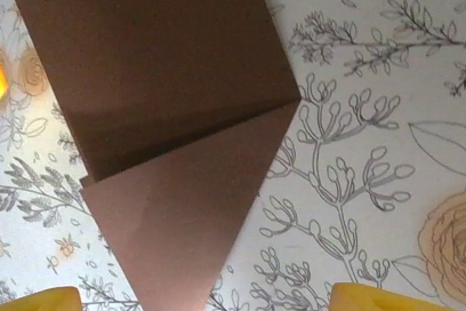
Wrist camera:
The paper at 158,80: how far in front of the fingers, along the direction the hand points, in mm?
About 99 mm along the axis.
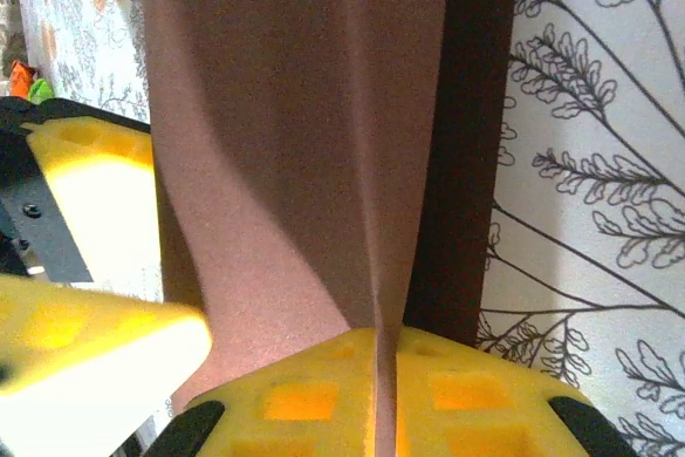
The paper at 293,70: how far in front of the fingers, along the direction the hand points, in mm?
About 27 mm along the axis.
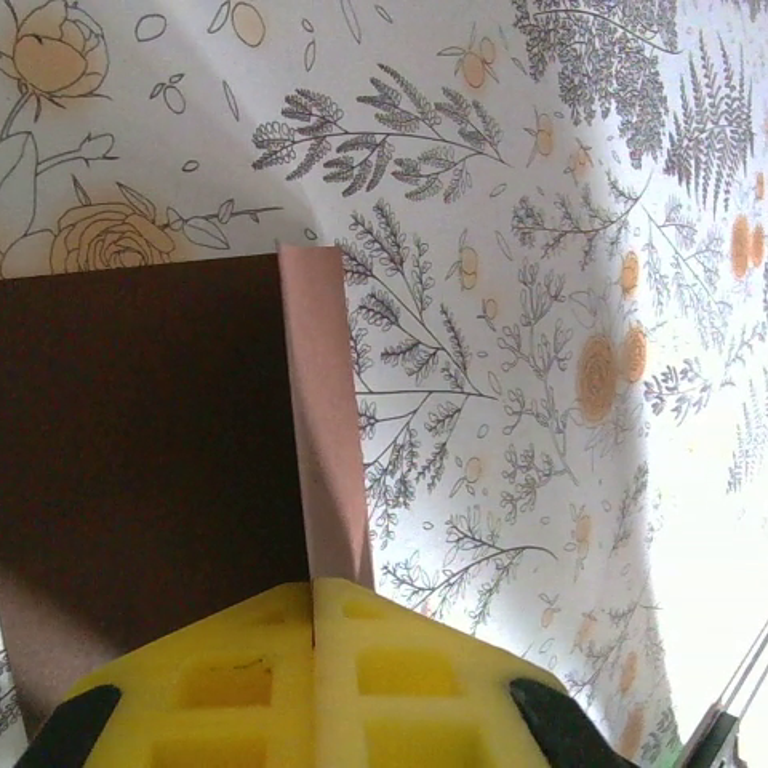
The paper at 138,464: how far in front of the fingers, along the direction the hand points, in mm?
About 34 mm along the axis.
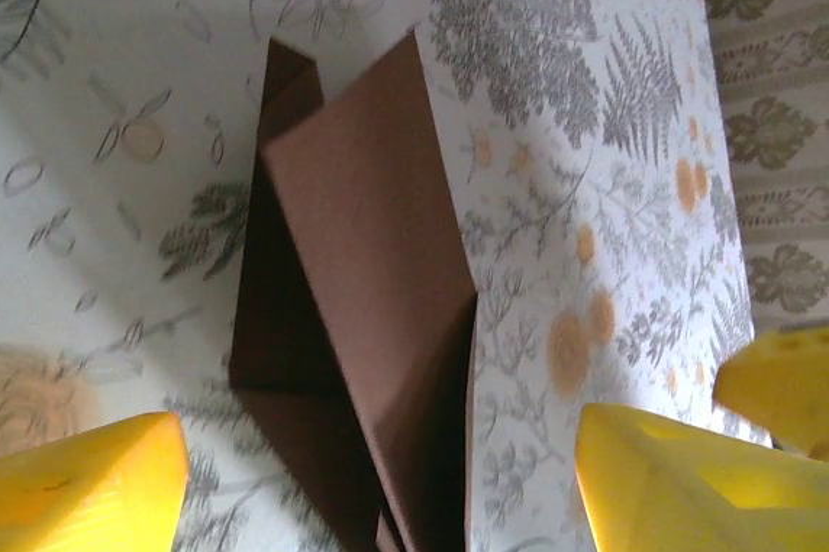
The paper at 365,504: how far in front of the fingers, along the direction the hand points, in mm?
About 42 mm along the axis.
